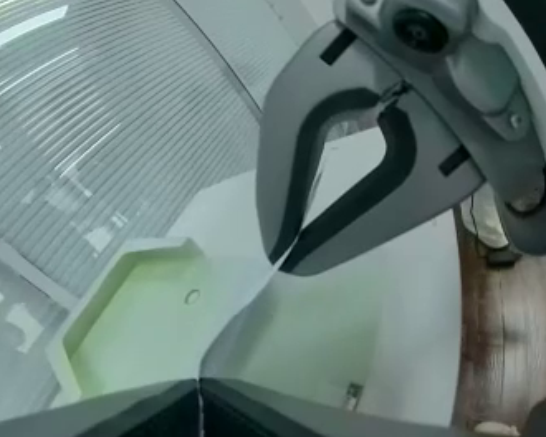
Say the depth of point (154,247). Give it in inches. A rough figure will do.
roughly 15 inches
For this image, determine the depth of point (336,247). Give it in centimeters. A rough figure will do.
roughly 14 centimeters
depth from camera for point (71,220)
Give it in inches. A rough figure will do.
roughly 16 inches
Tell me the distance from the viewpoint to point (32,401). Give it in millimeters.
roughly 243 millimeters
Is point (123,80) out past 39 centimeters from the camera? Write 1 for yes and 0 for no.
1
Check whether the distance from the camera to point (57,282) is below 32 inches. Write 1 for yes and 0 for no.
1
